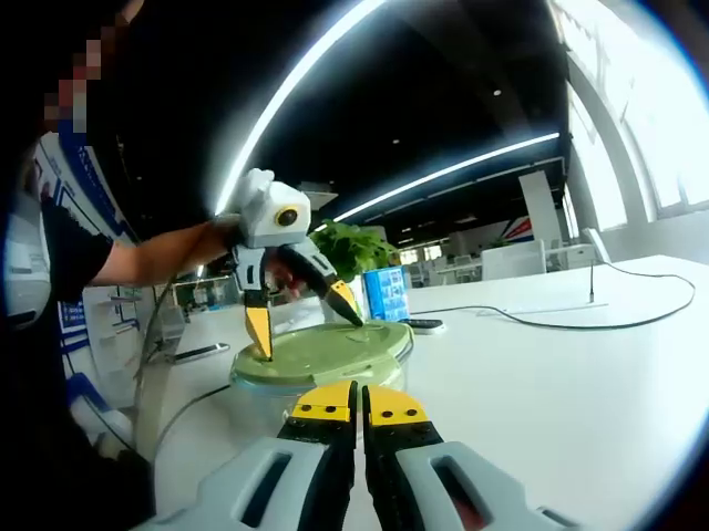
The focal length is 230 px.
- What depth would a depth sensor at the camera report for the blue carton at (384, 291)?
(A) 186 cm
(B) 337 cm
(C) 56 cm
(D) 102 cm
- (C)
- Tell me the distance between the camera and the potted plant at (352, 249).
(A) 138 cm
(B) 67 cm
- (B)
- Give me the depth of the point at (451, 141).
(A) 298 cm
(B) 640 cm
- (A)
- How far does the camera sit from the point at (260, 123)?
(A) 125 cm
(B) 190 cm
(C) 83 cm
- (B)
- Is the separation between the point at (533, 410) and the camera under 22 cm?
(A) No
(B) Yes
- (B)
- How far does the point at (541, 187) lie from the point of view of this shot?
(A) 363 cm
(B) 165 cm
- (A)
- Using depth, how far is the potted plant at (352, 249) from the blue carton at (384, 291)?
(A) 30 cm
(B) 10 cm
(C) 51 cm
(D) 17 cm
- (D)
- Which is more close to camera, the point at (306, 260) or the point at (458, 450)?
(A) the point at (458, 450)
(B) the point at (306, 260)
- (A)
